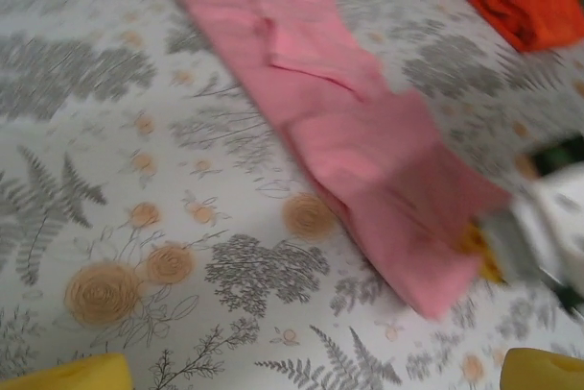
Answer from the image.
(1) What's the depth of the pink cloth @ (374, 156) in this frame?
A) 328.0 centimetres
B) 68.3 centimetres
C) 31.1 centimetres
D) 149.6 centimetres
Solution: C) 31.1 centimetres
(2) How far to the side of the end effector does the pink cloth lie?
A) right: 5.2 centimetres
B) left: 5.2 centimetres
Solution: A) right: 5.2 centimetres
